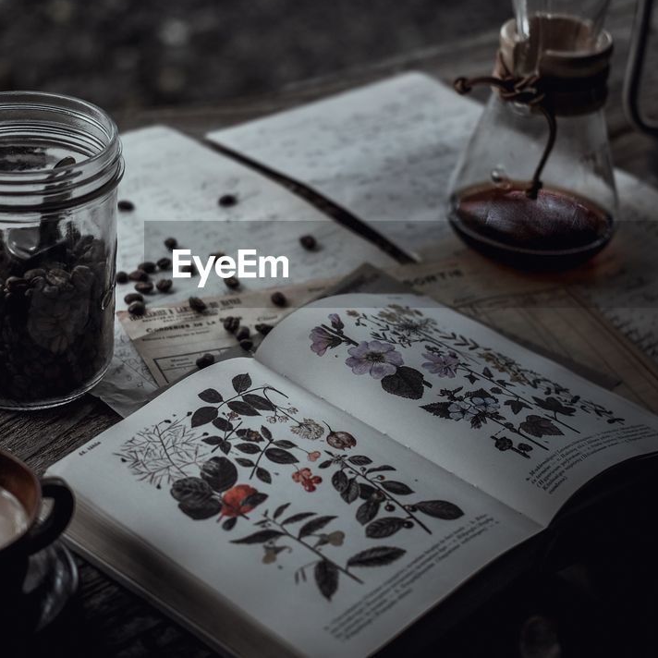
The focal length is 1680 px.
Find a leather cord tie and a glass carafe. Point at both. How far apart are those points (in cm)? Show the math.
Leather cord tie: at (520, 97), depth ≈ 92.9 cm
Glass carafe: at (549, 91), depth ≈ 92.4 cm
Gap across the image ≈ 1.5 cm
Depth gap = 92.9 - 92.4 = 0.5 cm
Total distance = √(gap across the image² + depth gap²) = √(1.5² + 0.5²) = 1.6 cm
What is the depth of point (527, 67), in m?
0.93
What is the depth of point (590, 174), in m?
0.96
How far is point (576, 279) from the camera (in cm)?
96.9
